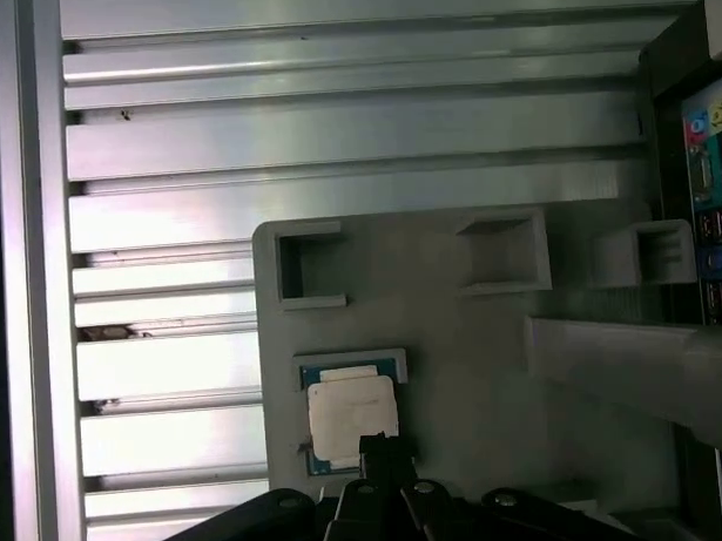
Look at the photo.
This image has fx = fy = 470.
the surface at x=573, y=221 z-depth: 25.2cm.
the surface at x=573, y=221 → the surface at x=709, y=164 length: 6.6cm.
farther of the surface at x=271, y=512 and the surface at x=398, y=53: The surface at x=398, y=53.
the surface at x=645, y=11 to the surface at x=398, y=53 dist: 14.4cm.
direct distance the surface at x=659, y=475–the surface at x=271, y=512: 23.6cm.
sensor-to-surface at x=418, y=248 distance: 24.8cm.
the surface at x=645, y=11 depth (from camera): 26.6cm.
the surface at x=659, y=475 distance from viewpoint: 24.4cm.
